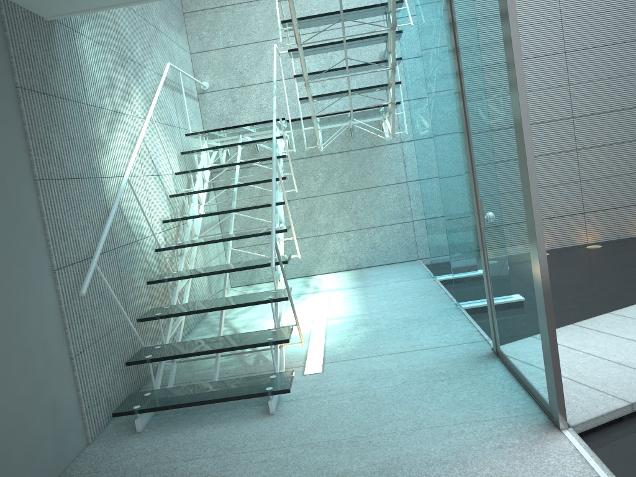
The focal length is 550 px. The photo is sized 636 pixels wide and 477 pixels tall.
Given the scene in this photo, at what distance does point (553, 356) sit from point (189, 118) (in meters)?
4.04

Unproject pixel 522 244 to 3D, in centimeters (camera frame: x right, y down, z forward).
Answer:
(78, 10, 211)

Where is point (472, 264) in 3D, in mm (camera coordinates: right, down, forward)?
(862, 250, 3062)

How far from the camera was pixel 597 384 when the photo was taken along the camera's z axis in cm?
229

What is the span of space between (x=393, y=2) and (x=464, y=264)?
166 centimetres

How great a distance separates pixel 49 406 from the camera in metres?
2.25

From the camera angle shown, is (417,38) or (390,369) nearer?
(390,369)

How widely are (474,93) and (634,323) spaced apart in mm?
1552

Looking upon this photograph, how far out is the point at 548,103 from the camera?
5.29 metres

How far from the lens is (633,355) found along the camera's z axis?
2.52m

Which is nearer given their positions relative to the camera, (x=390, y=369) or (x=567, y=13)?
(x=390, y=369)

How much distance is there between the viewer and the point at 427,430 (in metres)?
2.14

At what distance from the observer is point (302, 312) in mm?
4262

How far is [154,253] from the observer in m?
3.69

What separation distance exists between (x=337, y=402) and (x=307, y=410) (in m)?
0.14

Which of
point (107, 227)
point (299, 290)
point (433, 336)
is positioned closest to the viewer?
point (107, 227)

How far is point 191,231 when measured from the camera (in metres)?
4.63

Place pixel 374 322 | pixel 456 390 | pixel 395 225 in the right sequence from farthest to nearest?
1. pixel 395 225
2. pixel 374 322
3. pixel 456 390

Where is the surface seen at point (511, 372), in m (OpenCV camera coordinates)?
(0.89, 0.71, 2.54)

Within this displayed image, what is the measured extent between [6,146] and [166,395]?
133 centimetres

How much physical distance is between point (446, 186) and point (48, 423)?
251 centimetres

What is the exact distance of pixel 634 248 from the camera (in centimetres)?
492
